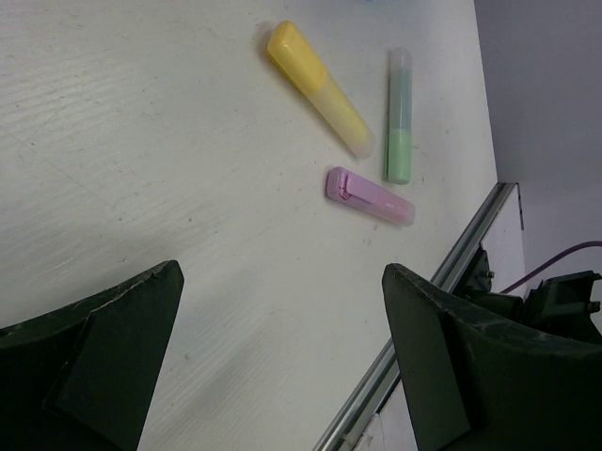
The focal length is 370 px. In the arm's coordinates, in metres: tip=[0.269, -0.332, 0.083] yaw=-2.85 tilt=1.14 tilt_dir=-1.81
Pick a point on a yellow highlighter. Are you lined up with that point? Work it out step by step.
Yellow highlighter: pixel (292, 54)
Spot straight below the gripper: (193, 262)
Error right in the picture: about 0.050 m
Error up in the picture: about 0.120 m
Picture right, in the arm's axes = (cos(yaw), sin(yaw)) = (cos(-2.85), sin(-2.85)) = (-0.958, -0.287)
Picture up, in the arm's axes = (-sin(yaw), cos(yaw)) = (0.287, -0.958)
Move = error right * picture right + error up * picture up = 0.050 * (-0.958, -0.287) + 0.120 * (0.287, -0.958) = (-0.013, -0.129) m
Target = tip + move = (0.269, -0.332) + (-0.013, -0.129) = (0.256, -0.461) m
Distance to move = sqrt((-0.013)^2 + (-0.129)^2) = 0.130 m
Lined up (within 0.02 m)? 0.130 >= 0.02, so no
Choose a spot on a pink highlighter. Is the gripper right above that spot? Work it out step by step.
Pink highlighter: pixel (348, 188)
Spot straight below the gripper: (193, 262)
Error right in the picture: about 0.111 m
Error up in the picture: about 0.047 m
Picture right, in the arm's axes = (cos(yaw), sin(yaw)) = (cos(-2.85), sin(-2.85)) = (-0.958, -0.287)
Picture up, in the arm's axes = (-sin(yaw), cos(yaw)) = (0.287, -0.958)
Move = error right * picture right + error up * picture up = 0.111 * (-0.958, -0.287) + 0.047 * (0.287, -0.958) = (-0.093, -0.077) m
Target = tip + move = (0.269, -0.332) + (-0.093, -0.077) = (0.176, -0.409) m
Distance to move = sqrt((-0.093)^2 + (-0.077)^2) = 0.121 m
Lined up (within 0.02 m)? 0.121 >= 0.02, so no
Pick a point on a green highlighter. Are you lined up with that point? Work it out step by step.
Green highlighter: pixel (398, 162)
Spot straight below the gripper: (193, 262)
Error right in the picture: about 0.184 m
Error up in the picture: about 0.076 m
Picture right, in the arm's axes = (cos(yaw), sin(yaw)) = (cos(-2.85), sin(-2.85)) = (-0.958, -0.287)
Picture up, in the arm's axes = (-sin(yaw), cos(yaw)) = (0.287, -0.958)
Move = error right * picture right + error up * picture up = 0.184 * (-0.958, -0.287) + 0.076 * (0.287, -0.958) = (-0.154, -0.126) m
Target = tip + move = (0.269, -0.332) + (-0.154, -0.126) = (0.115, -0.458) m
Distance to move = sqrt((-0.154)^2 + (-0.126)^2) = 0.199 m
Lined up (within 0.02 m)? 0.199 >= 0.02, so no
